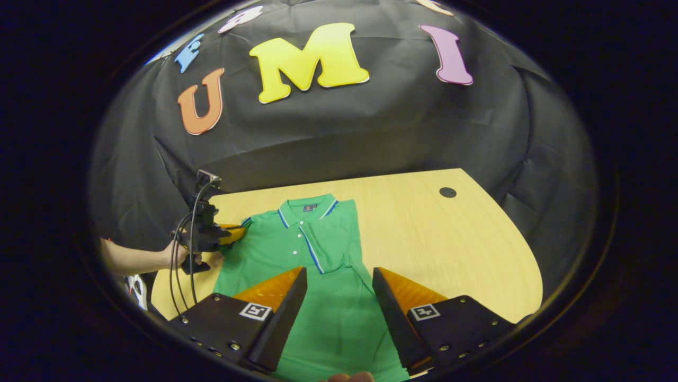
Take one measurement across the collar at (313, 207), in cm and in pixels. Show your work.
Real size ≈ 17.3 cm
Opposite edges: (279, 215), (336, 203)
Size in pixels = sqrt((336 - 279)^2 + (215 - 203)^2) = 58 px
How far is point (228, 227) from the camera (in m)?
0.372
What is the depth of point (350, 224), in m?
0.402
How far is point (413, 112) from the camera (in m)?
0.430
